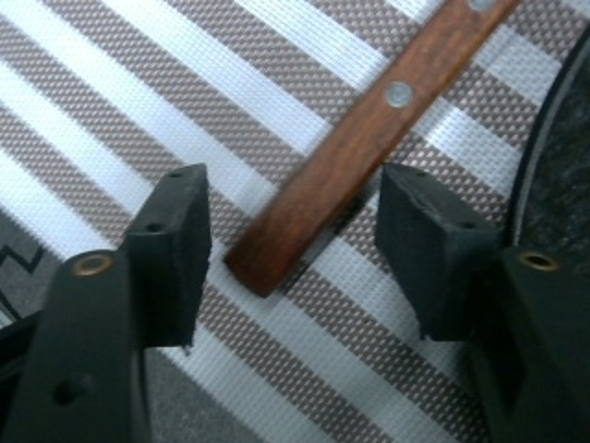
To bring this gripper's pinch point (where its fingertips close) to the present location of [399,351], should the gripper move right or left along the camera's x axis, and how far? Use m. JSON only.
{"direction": "right", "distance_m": 0.030}

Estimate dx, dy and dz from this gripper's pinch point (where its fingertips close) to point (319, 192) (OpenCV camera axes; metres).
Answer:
(0.008, -0.003, 0.002)

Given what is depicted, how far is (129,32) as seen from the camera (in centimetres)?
11.8

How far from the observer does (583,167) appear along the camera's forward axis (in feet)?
0.321

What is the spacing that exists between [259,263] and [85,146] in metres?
0.065

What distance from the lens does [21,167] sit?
12.3 cm

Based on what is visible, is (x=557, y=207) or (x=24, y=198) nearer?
(x=557, y=207)

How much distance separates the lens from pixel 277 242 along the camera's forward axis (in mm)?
111

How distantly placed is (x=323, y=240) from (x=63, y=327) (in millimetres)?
72

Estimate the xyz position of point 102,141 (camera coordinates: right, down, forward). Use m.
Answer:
(-0.059, -0.025, 0.119)

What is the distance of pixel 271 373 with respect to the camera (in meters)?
0.117

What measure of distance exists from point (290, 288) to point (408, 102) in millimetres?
60

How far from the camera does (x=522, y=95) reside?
10.4 centimetres

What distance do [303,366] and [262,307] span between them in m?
0.021

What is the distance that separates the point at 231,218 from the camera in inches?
4.47

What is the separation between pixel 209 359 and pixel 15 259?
2.384ft

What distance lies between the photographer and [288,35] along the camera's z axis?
11.1 centimetres

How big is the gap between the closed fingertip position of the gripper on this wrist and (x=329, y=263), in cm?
2.1

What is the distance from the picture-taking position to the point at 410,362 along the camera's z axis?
4.41 inches

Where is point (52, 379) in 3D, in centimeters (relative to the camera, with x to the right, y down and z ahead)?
(-3.1, 2.0, 5.0)

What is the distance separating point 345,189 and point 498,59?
0.166 ft

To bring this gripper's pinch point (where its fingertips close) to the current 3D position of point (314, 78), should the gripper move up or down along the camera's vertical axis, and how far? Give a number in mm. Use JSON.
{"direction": "up", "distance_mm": 35}

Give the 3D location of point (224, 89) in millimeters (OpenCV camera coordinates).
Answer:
(-20, -38, 114)
